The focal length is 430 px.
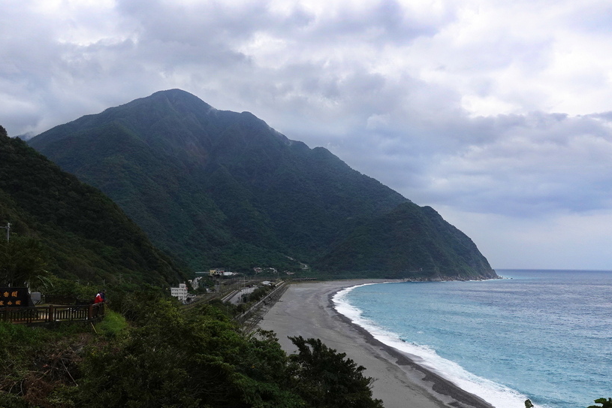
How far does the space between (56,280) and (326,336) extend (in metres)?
19.1

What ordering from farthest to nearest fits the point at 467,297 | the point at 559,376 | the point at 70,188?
1. the point at 467,297
2. the point at 70,188
3. the point at 559,376

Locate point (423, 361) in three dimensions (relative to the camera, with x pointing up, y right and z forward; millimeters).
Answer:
(-9711, 7187, 26414)

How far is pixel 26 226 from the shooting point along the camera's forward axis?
38.6m

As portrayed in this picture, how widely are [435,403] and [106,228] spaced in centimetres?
4470

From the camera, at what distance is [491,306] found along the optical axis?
207ft

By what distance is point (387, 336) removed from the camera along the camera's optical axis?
34.5 metres

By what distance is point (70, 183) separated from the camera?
51.9 meters

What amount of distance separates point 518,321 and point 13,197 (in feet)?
185

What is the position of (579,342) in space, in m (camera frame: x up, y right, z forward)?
(-11.08, 21.72, 34.98)

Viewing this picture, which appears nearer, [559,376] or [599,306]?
[559,376]

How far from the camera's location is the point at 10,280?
1520cm

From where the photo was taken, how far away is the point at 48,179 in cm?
4924

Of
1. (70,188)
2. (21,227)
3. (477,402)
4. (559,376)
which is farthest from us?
(70,188)

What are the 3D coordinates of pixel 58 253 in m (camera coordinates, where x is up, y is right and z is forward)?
(-4.37, -21.81, 36.24)

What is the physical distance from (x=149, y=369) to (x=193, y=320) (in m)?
3.50

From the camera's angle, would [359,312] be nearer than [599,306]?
Yes

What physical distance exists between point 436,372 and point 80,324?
19.0 meters

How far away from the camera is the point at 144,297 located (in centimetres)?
1572

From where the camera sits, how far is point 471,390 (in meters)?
20.6

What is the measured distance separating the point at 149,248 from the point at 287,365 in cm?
4640

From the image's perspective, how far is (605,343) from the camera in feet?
114
